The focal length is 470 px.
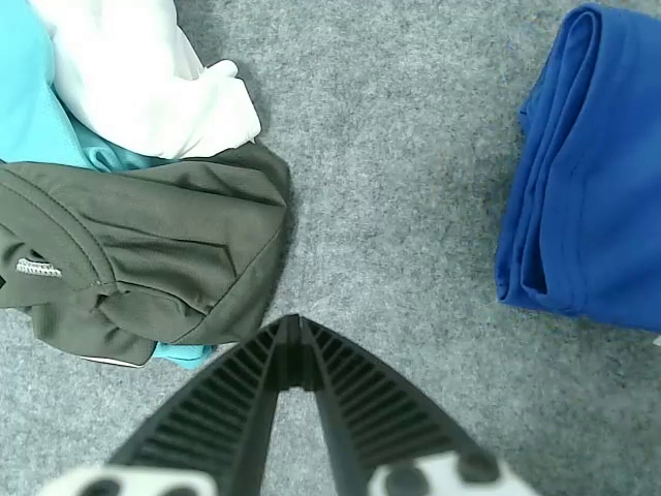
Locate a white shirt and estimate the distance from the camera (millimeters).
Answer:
(134, 73), 227 millimeters

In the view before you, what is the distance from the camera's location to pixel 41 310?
9.35 inches

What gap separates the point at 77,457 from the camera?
0.27m

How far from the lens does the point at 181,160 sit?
0.24 m

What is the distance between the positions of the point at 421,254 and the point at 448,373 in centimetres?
6.4

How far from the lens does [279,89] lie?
264 millimetres

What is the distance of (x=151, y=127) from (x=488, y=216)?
17.8cm

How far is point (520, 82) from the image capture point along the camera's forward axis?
24.8 cm

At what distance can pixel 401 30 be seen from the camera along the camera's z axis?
10.11 inches

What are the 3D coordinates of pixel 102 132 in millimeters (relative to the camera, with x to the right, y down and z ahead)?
(-110, -56, 227)

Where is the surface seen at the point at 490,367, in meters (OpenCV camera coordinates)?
(0.085, 0.062, 0.245)

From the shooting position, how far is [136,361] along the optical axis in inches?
9.78

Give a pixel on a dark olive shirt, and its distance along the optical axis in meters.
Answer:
(145, 249), 0.221 meters

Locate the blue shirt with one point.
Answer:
(589, 176)

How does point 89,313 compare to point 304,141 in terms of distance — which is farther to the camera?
point 304,141

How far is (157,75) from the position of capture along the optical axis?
229mm

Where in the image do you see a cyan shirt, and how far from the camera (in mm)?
(31, 103), 216 mm

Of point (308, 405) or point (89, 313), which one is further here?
point (308, 405)

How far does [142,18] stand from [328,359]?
0.680ft

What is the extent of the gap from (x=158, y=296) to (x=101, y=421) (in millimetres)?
106
